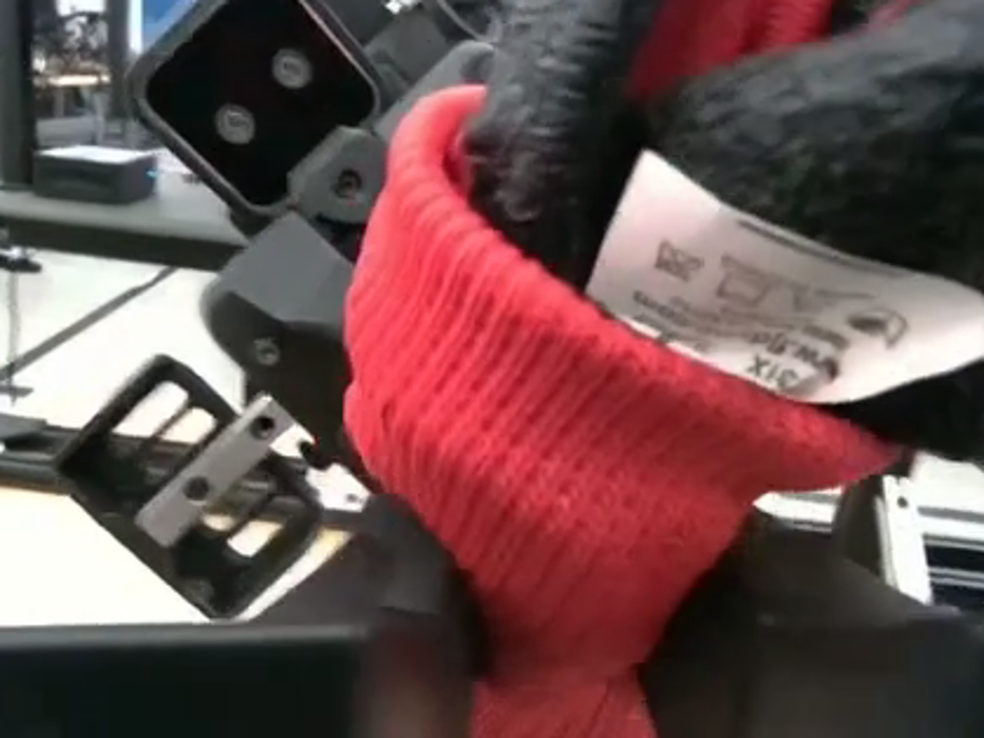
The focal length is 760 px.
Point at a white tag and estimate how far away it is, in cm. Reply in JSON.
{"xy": [764, 294], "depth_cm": 6.6}
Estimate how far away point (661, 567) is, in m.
0.070
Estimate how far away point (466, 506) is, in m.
0.072
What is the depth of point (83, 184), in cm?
92.1
